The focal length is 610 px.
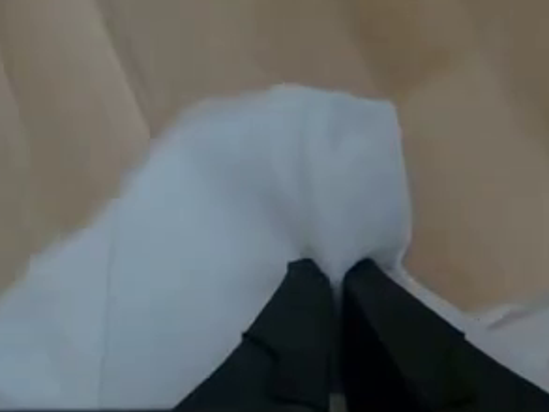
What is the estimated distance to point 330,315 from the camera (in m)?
0.082

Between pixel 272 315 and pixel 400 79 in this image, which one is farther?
pixel 400 79

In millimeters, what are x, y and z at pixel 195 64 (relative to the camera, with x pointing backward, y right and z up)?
(-231, -30, 54)

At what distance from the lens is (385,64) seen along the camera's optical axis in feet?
0.745

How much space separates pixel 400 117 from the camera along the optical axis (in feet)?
0.736

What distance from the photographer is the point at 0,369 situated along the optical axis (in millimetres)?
214

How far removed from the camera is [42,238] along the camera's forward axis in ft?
0.741

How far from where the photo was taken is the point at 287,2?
232 millimetres

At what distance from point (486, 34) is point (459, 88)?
24 mm

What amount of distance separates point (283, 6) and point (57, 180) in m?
0.109

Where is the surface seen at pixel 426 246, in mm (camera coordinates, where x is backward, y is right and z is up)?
(-218, 54, -14)

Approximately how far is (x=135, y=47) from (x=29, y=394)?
5.14 inches

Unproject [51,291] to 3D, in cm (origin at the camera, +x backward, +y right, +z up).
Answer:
(-21.7, -7.9, -3.0)

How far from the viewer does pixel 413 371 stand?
0.066m

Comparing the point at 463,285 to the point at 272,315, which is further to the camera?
the point at 463,285

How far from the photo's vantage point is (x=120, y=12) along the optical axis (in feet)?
0.772

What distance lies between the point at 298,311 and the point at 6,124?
189mm

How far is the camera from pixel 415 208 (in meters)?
0.220

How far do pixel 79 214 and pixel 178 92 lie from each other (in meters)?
0.059

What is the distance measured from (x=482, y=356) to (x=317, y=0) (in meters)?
0.188

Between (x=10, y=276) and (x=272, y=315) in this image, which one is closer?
(x=272, y=315)
